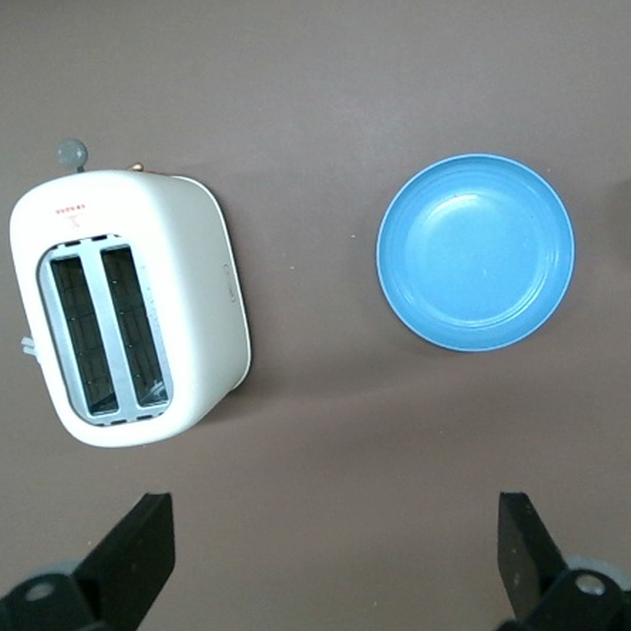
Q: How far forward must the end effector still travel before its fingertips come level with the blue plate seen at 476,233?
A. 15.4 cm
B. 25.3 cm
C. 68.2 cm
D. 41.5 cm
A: D. 41.5 cm
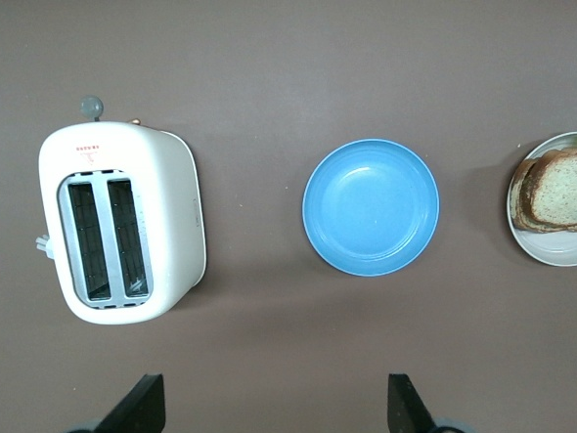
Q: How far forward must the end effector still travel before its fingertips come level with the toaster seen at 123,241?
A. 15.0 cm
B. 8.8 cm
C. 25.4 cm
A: C. 25.4 cm
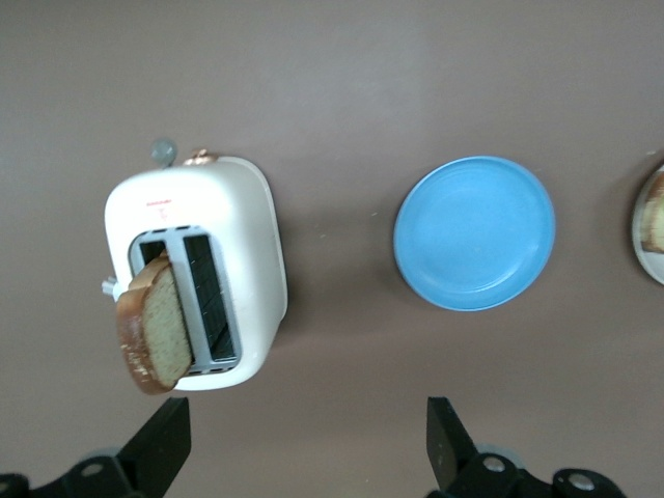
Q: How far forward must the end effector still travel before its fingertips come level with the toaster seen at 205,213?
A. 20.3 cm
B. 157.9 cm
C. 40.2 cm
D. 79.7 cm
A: A. 20.3 cm
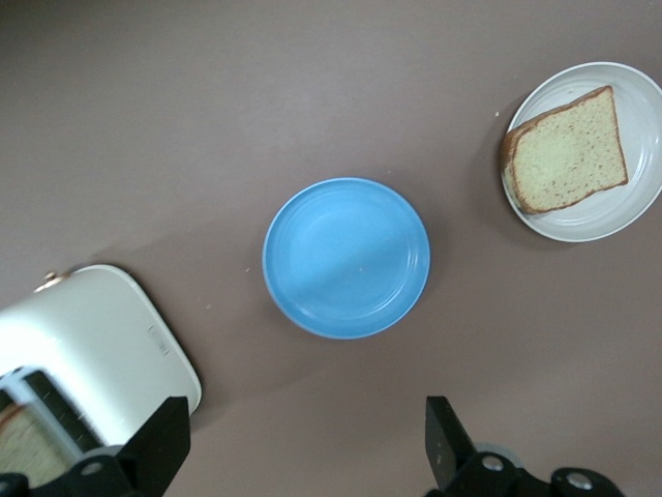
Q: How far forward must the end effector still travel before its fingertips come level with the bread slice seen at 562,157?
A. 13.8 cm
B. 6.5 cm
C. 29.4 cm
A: C. 29.4 cm
